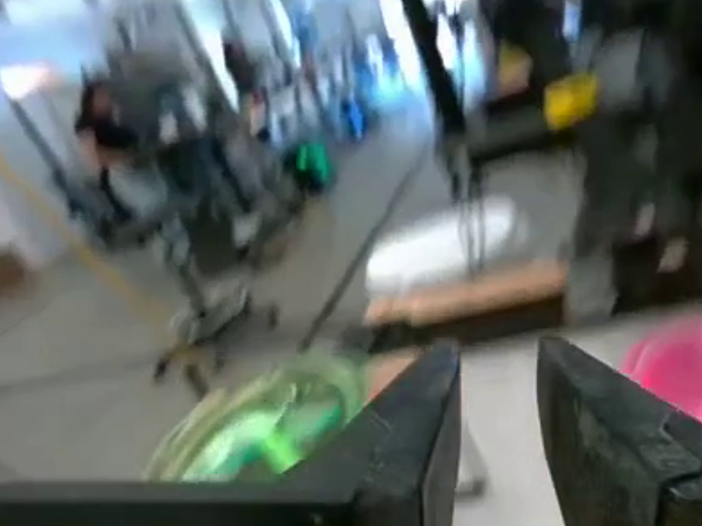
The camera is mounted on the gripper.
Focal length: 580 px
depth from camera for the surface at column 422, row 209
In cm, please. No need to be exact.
around 362 cm
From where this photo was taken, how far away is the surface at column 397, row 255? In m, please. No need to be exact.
around 1.53 m
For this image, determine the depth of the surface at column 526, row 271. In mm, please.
around 755 mm
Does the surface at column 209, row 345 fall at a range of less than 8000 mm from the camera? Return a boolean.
true
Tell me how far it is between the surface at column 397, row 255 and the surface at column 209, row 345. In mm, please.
around 1866 mm
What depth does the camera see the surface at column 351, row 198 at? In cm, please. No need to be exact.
around 443 cm
